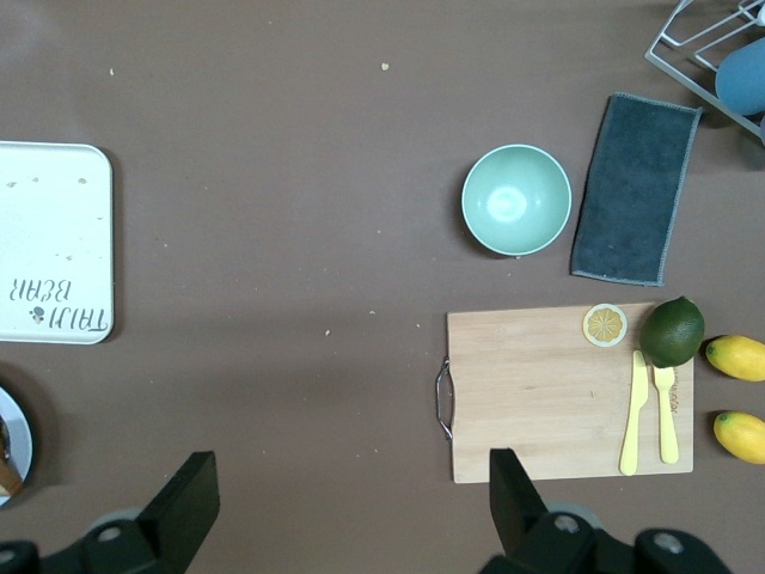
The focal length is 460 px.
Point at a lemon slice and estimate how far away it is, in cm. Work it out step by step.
Location: (604, 325)
Opposite edges: (583, 325), (626, 325)
Size in the image = 626 - 583 = 43 px
True size ≈ 5.7 cm
Depth = focal length * true size / size in the image = 460 * 5.7 / 43 = 61.0 cm
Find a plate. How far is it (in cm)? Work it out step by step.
Location: (56, 275)
Opposite edges: (56, 144), (56, 342)
Size in the image = 342 - 144 = 198 px
True size ≈ 26.7 cm
Depth = focal length * true size / size in the image = 460 * 26.7 / 198 = 62.0 cm
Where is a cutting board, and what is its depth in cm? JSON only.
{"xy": [543, 394], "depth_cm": 61.8}
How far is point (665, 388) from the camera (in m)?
0.613
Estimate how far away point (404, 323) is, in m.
0.626
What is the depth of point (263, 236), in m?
0.618
